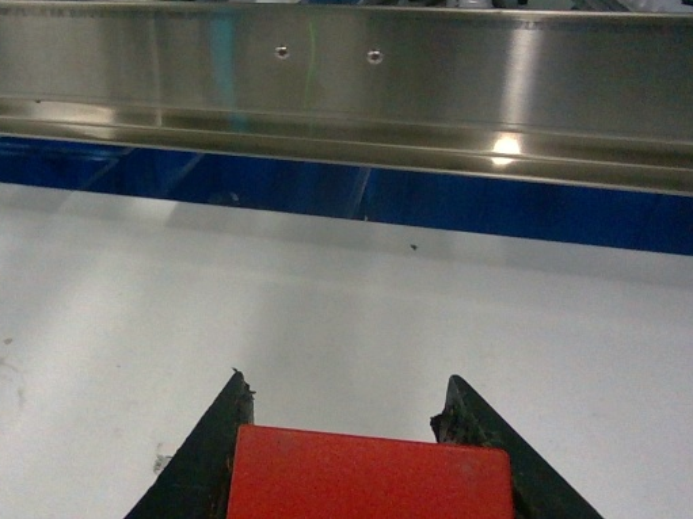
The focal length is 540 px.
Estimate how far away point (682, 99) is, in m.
0.298
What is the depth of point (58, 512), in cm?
29.4
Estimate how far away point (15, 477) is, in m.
0.310
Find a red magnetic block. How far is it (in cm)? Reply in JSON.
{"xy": [327, 508], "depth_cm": 6.5}
